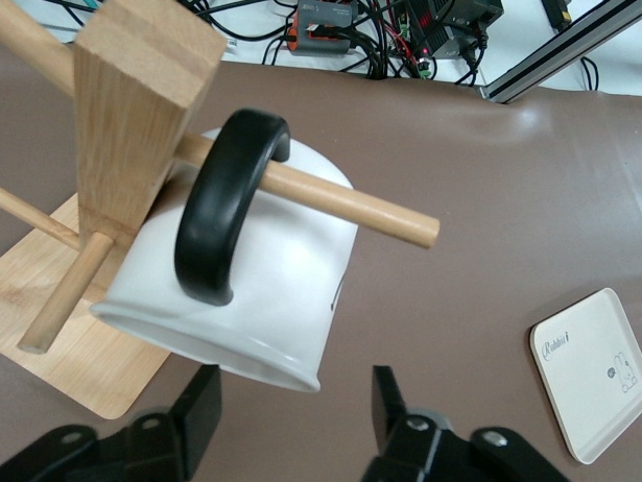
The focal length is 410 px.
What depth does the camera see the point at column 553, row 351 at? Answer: 66.2 cm or so.
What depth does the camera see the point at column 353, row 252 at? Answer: 52.4 cm or so.
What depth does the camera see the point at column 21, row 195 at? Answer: 36.1 cm or so.
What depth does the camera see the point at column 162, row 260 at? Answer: 13.4 cm or so.
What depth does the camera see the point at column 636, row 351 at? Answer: 77.7 cm or so.
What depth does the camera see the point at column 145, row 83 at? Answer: 8.6 cm or so.
